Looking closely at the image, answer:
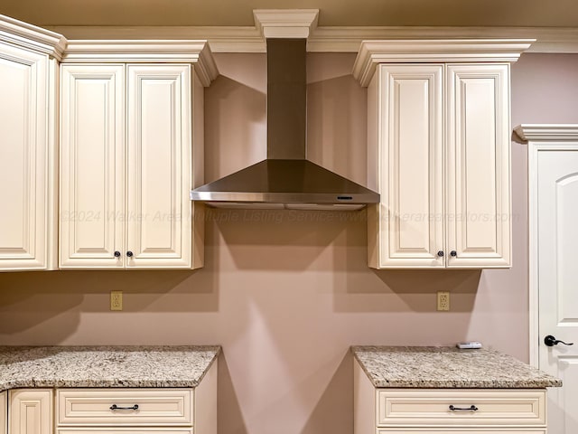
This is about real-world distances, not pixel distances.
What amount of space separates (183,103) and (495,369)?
1.99m

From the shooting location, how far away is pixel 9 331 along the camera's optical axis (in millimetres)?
2502

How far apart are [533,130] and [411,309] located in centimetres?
124

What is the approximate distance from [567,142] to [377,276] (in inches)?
53.2

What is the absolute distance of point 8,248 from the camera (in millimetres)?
2049

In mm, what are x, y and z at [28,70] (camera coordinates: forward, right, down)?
(2104, -1250, -700)

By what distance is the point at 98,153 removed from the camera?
86.5 inches

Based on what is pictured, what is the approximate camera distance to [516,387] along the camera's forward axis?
1.91 m

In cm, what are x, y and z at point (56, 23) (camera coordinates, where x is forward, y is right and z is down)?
(251, -133, -111)

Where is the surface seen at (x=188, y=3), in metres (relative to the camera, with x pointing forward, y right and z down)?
(2.27, -0.52, -1.11)

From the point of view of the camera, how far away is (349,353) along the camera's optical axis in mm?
2529

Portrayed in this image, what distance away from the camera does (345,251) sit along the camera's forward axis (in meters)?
2.55

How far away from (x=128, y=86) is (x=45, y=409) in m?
1.54

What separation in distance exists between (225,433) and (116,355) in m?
0.78

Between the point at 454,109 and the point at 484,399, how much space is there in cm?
137

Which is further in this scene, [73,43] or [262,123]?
[262,123]

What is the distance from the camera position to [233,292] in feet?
8.32

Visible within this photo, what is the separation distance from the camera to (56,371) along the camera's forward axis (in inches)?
79.3

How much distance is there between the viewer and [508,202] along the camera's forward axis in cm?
220
